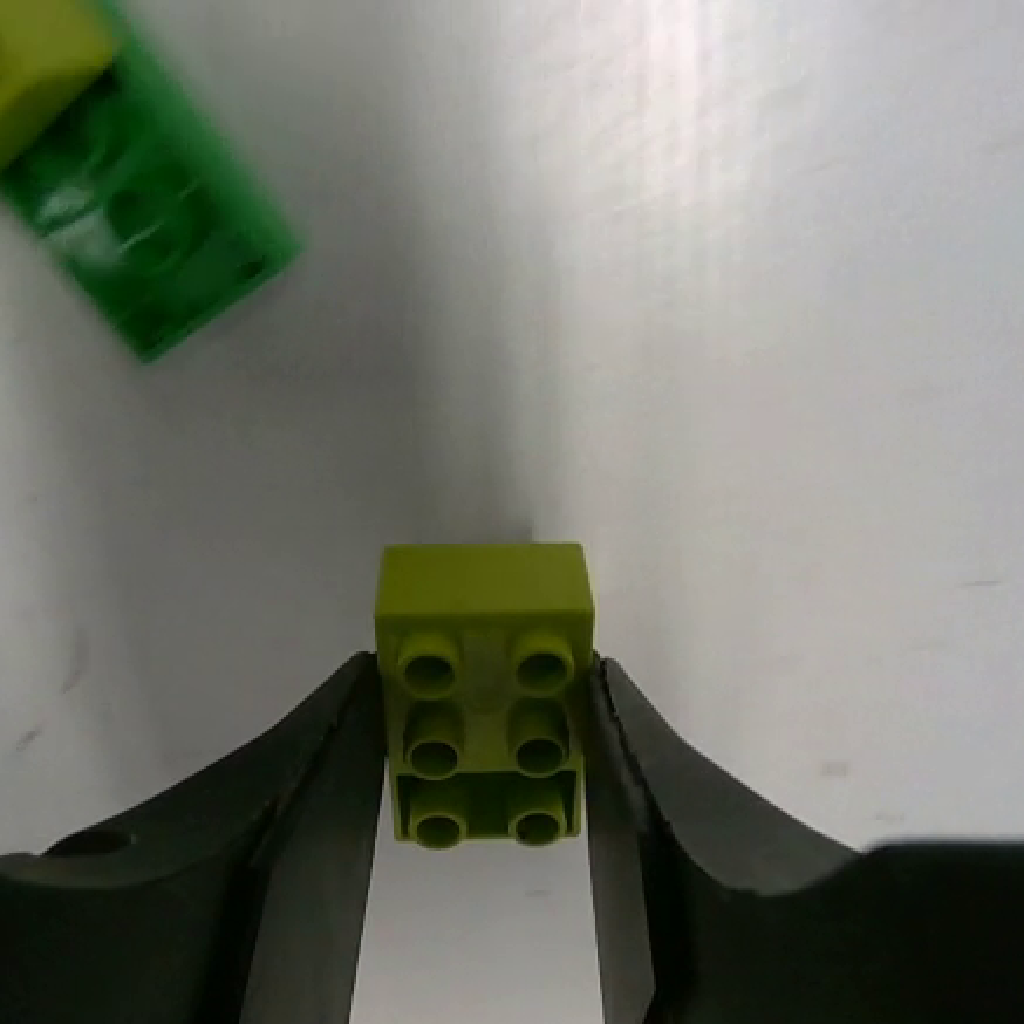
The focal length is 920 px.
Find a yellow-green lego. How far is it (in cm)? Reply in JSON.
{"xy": [481, 626], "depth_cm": 13.1}
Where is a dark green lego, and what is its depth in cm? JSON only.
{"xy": [132, 186], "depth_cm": 12.3}
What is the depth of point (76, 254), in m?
0.129
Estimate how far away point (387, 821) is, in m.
0.198
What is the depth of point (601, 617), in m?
0.179
